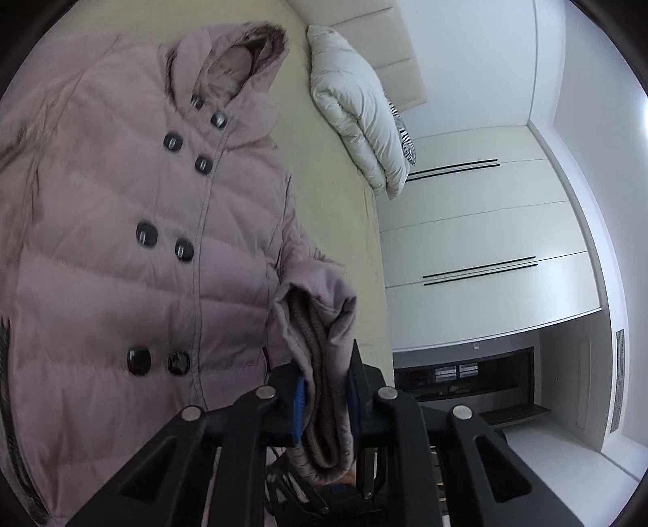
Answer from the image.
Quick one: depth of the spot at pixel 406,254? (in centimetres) 195
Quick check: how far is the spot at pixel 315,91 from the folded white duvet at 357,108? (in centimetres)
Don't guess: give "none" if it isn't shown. 17
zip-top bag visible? no
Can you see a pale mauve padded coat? yes
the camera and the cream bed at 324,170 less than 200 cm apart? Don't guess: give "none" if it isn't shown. yes
